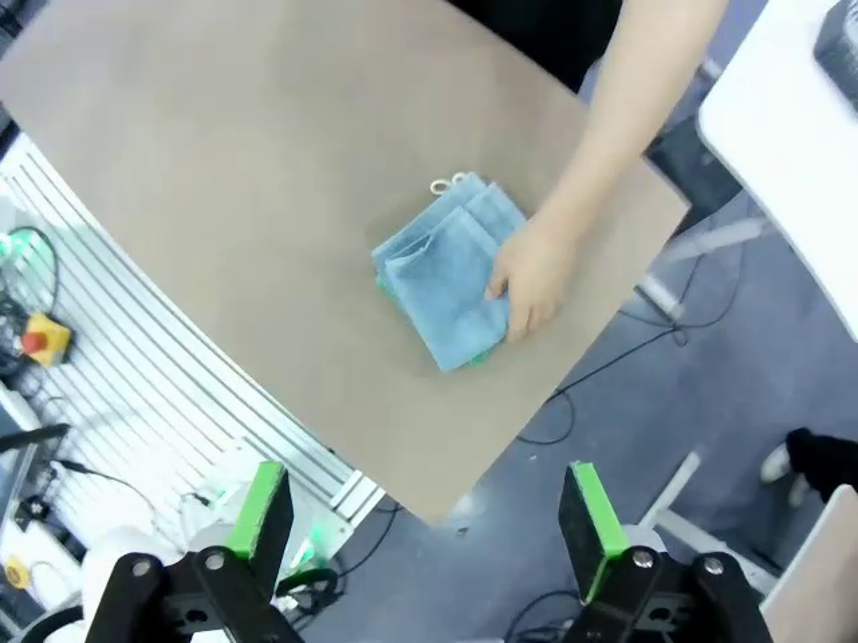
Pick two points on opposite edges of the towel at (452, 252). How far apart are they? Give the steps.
Actual span ≈ 17.5 cm
Opposite edges: (423, 212), (506, 326)
Apparent span = √((506 - 423)² + (326 - 212)²) = 141 px
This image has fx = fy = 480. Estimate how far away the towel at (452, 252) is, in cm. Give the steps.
Depth = focal length · actual span / apparent span = 480 · 17.5 / 141 = 59.6 cm
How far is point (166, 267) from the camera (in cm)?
59.5
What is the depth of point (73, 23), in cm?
58.3
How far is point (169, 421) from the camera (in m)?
0.723
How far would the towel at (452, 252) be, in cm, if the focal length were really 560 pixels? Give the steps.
Depth = focal length · actual span / apparent span = 560 · 17.5 / 141 = 69.5 cm
